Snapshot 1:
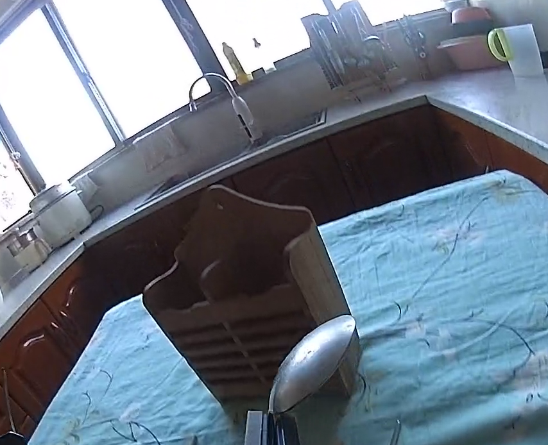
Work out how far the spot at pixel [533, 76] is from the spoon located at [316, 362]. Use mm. About 1218 millimeters.
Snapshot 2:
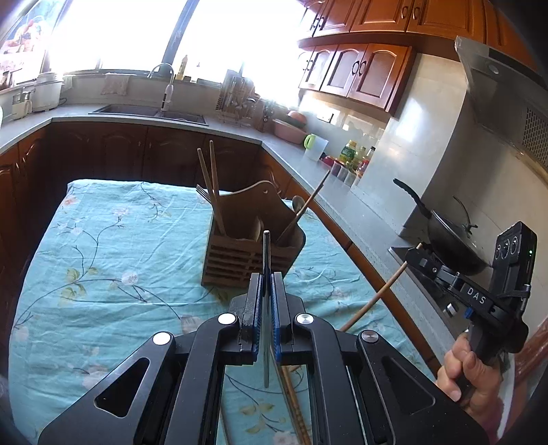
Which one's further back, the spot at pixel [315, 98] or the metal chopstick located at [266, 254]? The spot at pixel [315, 98].
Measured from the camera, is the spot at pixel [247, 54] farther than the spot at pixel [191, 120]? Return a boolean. True
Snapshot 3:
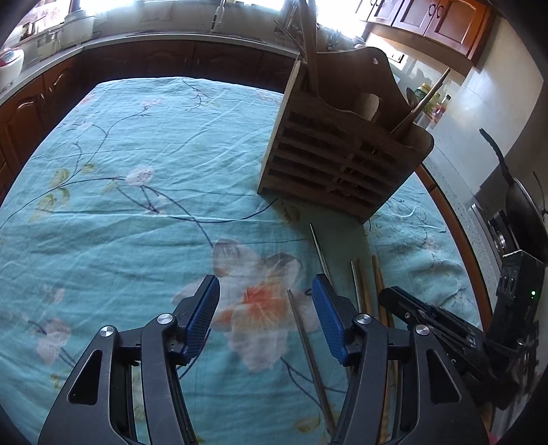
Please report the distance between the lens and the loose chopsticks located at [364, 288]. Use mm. About 187 millimeters.
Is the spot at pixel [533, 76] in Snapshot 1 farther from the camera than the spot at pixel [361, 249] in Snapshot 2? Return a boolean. True
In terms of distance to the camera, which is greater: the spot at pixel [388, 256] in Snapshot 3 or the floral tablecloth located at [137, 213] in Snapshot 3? The spot at pixel [388, 256] in Snapshot 3.
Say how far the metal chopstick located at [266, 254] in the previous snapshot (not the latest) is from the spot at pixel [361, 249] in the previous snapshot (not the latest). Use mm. About 547 millimeters.
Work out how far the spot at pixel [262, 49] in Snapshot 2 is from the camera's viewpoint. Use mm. About 1447 millimeters.
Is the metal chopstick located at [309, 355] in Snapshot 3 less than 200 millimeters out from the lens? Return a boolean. True
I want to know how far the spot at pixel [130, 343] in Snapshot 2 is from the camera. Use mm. About 213 millimeters.
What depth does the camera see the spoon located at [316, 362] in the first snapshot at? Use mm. About 114 millimeters.
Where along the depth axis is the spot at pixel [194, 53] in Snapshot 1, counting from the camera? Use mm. About 1902 millimeters.
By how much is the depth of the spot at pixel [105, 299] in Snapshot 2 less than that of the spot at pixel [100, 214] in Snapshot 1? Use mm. 1819 millimeters.
